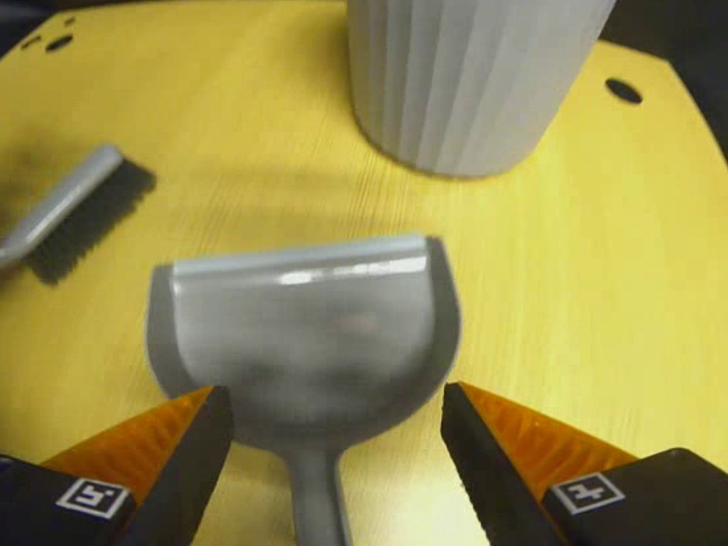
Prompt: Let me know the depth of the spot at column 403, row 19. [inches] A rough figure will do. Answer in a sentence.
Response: In camera coordinates, the spot at column 403, row 19 has a depth of 8 inches.

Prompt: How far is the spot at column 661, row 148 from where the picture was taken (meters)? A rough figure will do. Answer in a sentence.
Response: The camera is separated from the spot at column 661, row 148 by 0.36 meters.

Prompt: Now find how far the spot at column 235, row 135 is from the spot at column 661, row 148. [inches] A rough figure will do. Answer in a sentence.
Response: The spot at column 661, row 148 and the spot at column 235, row 135 are 18 inches apart.

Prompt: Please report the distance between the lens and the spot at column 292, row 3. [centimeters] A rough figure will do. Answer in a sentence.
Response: The spot at column 292, row 3 has a depth from the camera of 46 centimeters.

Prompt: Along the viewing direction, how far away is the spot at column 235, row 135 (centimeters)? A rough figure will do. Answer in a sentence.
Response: The estimated depth of the spot at column 235, row 135 from the camera is 35 centimeters.

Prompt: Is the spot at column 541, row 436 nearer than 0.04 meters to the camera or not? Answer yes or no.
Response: no

